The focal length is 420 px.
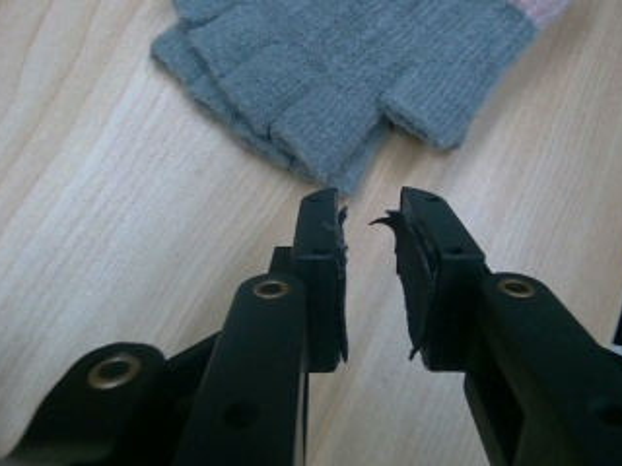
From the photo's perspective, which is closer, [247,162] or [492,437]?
[492,437]

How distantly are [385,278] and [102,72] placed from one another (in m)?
0.129

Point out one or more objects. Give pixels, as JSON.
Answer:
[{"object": "pink cuff", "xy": [541, 8]}]

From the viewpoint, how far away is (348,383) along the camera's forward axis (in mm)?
140

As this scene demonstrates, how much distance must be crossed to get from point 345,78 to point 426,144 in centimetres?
4.0

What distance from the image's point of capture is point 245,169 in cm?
15.5

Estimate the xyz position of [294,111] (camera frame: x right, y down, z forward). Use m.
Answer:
(-0.005, -0.042, 0.147)

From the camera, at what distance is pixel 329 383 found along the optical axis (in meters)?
0.139

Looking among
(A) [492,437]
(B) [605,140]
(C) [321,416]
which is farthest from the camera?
(B) [605,140]

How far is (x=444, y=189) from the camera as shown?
0.158 meters

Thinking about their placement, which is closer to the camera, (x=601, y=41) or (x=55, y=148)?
(x=55, y=148)

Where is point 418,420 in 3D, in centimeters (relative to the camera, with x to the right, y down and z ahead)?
(3.6, 6.3, 13.8)

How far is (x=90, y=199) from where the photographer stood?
5.86 inches

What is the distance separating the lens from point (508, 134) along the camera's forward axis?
166mm

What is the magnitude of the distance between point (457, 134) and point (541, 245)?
0.055 m

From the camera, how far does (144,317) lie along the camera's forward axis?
14.0 centimetres

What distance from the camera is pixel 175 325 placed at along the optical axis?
140mm

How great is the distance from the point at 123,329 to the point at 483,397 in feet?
0.366
